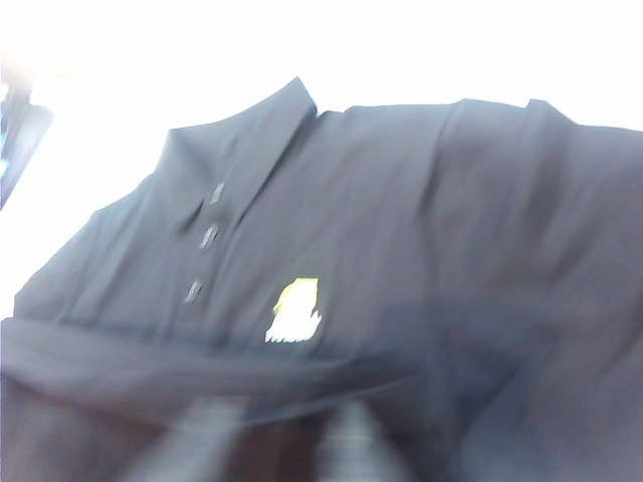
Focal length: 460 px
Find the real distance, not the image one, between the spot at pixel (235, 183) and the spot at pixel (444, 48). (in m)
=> ~0.210 m
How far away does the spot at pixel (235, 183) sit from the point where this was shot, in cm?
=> ~42.2 cm
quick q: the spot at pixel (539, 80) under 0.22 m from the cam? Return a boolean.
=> false
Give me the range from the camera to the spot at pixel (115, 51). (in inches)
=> ~29.4 in
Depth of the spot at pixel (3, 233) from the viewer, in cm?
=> ~71.9 cm
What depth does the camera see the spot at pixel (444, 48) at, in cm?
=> ~33.6 cm
